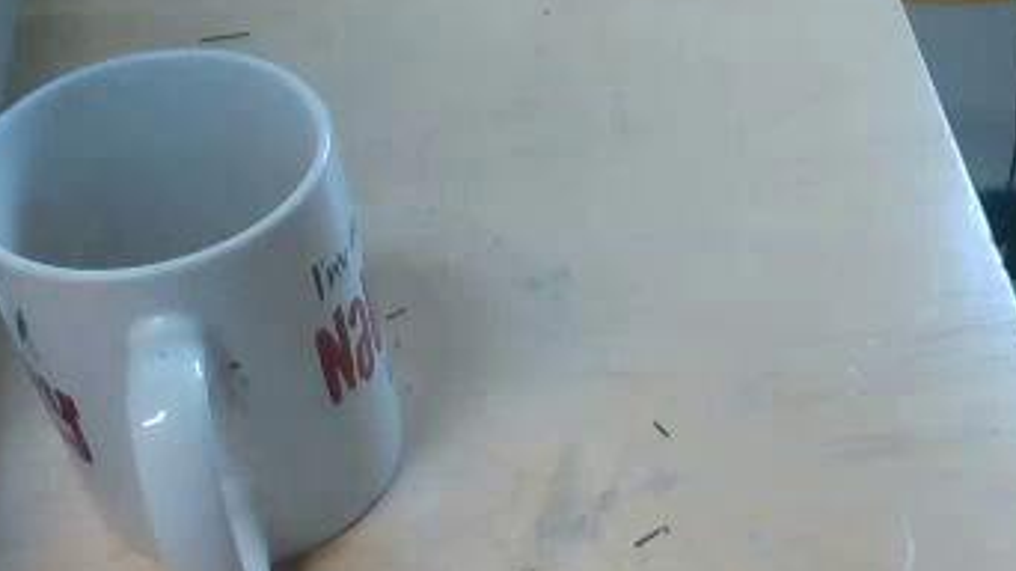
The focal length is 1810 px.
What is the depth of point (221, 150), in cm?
43.9
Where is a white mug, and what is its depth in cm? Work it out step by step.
Pixel: (150, 206)
Endpoints: (100, 63), (305, 548)
Size in pixels = √((305 − 100)² + (548 − 63)²) = 527 px
Real size ≈ 12.3 cm
Distance = focal length × real size ÷ size in pixels = 1810 × 12.3 ÷ 527 = 42.2 cm
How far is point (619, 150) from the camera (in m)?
0.554
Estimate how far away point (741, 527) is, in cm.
44.6
